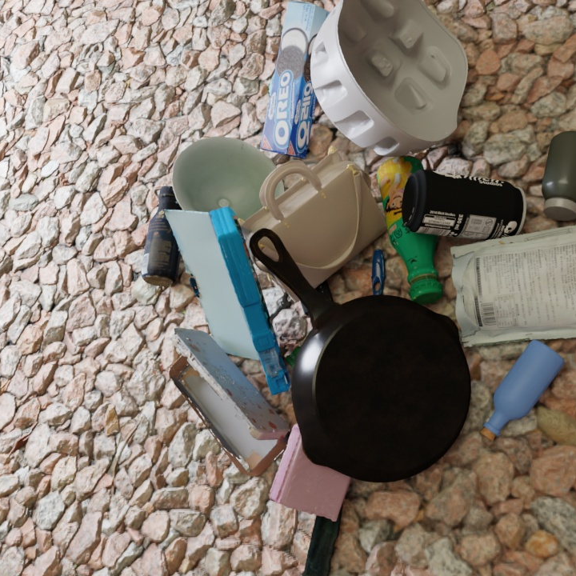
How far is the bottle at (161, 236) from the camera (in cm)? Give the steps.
Edges: (168, 186), (159, 286)
True size ≈ 15.9 cm
Size in the image = √((168 - 159)² + (286 - 186)²) = 100 px
Focal length ≈ 730 px
Distance = focal length × true size / size in the image = 730 × 15.9 / 100 = 116.1 cm
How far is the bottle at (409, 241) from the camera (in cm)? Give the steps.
Edges: (395, 157), (426, 304)
True size ≈ 20.7 cm
Size in the image = √((426 - 395)² + (304 - 157)²) = 150 px
Distance = focal length × true size / size in the image = 730 × 20.7 / 150 = 100.7 cm
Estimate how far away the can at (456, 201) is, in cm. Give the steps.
Edges: (402, 199), (525, 216)
True size ≈ 16.1 cm
Size in the image = √((525 - 402)² + (216 - 199)²) = 124 px
Distance = focal length × true size / size in the image = 730 × 16.1 / 124 = 94.8 cm
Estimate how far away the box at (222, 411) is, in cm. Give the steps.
Edges: (174, 329), (281, 452)
True size ≈ 22.5 cm
Size in the image = √((281 - 174)² + (452 - 329)²) = 163 px
Distance = focal length × true size / size in the image = 730 × 22.5 / 163 = 100.8 cm
